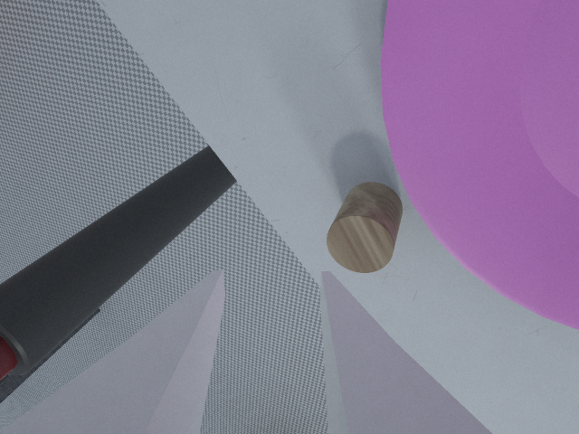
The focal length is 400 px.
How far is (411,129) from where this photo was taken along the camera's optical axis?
0.546 ft

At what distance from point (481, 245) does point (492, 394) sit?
11.6cm

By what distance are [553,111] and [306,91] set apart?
0.335 feet

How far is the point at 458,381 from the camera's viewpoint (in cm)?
24.5

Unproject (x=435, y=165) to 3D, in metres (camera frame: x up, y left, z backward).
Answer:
(0.022, -0.062, -0.172)

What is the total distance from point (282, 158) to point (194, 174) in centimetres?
48.7

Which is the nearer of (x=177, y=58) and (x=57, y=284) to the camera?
(x=177, y=58)

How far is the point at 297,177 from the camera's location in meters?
0.215

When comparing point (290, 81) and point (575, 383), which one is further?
point (575, 383)

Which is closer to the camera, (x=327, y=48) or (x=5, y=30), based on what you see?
(x=327, y=48)

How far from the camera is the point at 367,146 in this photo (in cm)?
19.3

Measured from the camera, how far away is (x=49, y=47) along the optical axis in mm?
1269

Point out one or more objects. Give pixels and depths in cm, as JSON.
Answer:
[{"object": "cylinder", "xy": [365, 228], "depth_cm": 17.4}]

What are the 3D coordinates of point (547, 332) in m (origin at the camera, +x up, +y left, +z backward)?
(-0.060, -0.134, -0.208)

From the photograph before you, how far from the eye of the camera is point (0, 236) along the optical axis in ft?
6.195

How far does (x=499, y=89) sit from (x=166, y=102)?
1194 millimetres

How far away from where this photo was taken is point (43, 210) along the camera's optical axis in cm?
167.9

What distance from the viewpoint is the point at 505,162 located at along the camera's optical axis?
0.552ft
